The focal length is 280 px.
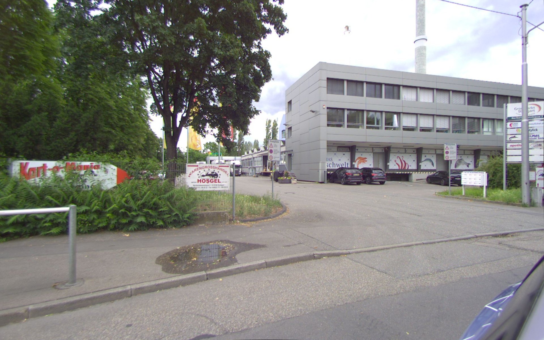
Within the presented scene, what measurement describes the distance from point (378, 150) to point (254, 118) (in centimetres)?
2982

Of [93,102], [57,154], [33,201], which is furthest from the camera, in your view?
[93,102]

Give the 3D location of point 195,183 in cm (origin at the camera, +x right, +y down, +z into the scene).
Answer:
(-196, 44, 760)

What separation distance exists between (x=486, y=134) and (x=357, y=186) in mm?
22969

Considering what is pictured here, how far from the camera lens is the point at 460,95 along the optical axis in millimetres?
35210

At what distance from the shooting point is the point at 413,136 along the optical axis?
108 ft

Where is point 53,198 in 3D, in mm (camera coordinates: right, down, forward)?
(-4594, 652, 6001)

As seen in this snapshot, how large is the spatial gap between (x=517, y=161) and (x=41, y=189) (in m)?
21.5

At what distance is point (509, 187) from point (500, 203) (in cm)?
490

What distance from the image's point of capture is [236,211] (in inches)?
352

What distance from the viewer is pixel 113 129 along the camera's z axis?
29.2 m

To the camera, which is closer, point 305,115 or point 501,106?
point 305,115

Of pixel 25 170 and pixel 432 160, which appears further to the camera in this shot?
pixel 432 160

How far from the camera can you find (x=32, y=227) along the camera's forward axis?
5.79 m

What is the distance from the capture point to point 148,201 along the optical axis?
6.77 m

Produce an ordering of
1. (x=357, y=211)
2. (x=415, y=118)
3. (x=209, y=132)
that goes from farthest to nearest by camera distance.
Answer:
(x=415, y=118) → (x=357, y=211) → (x=209, y=132)

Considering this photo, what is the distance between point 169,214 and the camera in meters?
7.09

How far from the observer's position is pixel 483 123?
3598cm

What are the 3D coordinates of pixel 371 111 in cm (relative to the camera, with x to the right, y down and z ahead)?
(1215, -623, 3308)

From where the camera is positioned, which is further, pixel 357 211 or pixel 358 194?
pixel 358 194

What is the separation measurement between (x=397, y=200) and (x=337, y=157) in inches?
745

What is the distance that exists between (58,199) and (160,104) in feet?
13.4

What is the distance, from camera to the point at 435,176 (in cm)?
3092
